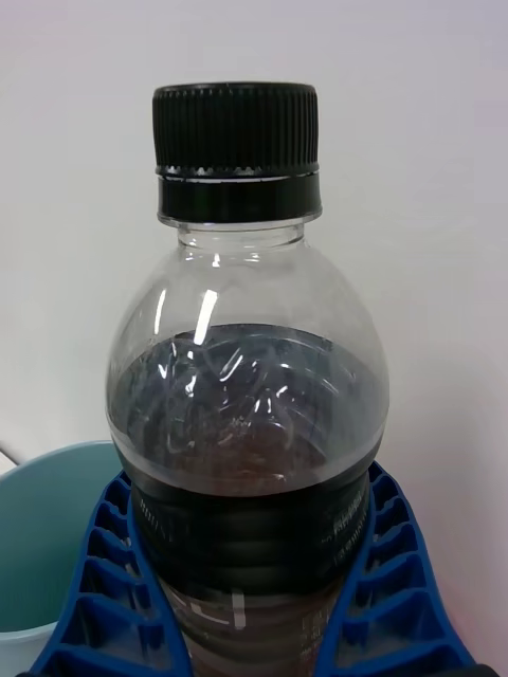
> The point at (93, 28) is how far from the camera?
It's roughly 0.254 metres from the lens.
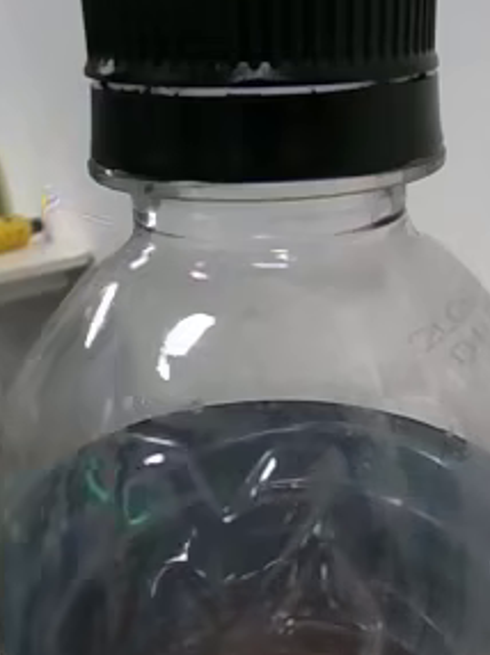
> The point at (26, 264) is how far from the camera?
It's roughly 1.647 metres from the lens.
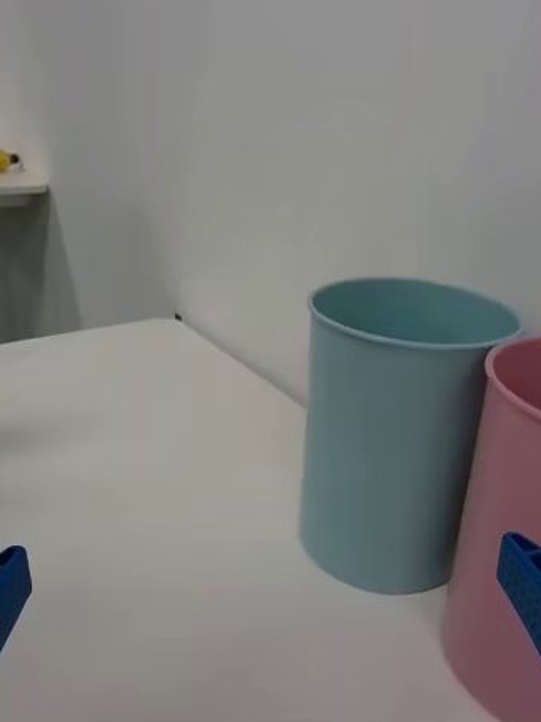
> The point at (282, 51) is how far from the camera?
It's roughly 0.722 metres from the lens.
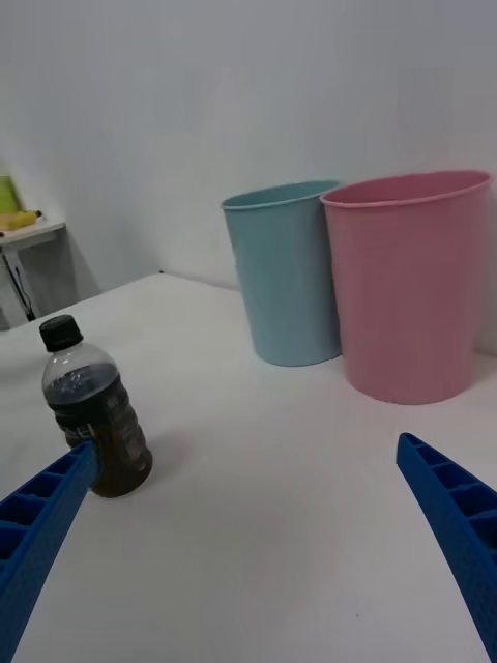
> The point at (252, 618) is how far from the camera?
It's roughly 0.278 metres from the lens.
